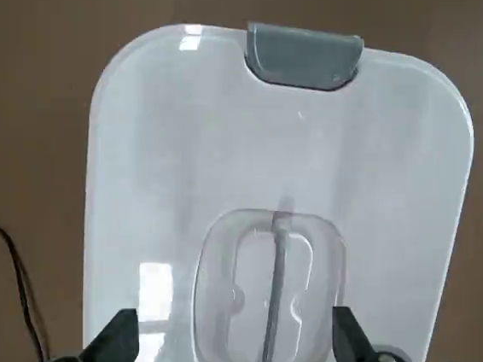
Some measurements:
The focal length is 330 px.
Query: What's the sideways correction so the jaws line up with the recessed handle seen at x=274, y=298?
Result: right: 0.020 meters
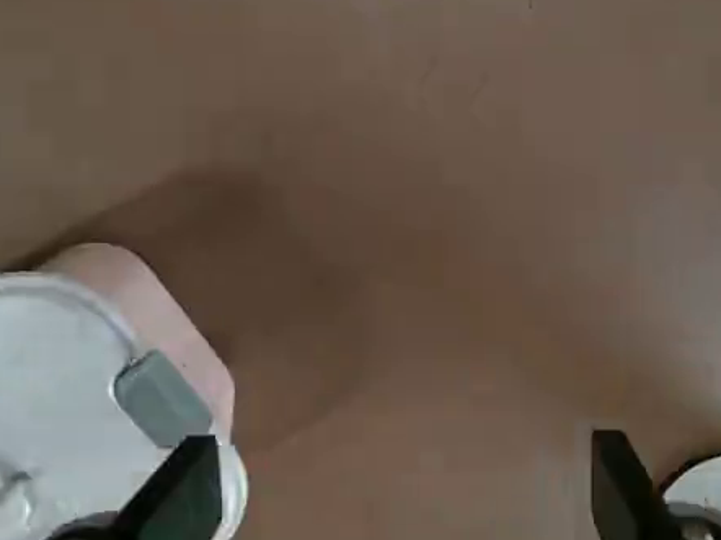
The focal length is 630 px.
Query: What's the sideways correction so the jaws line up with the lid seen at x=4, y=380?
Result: left: 0.252 meters
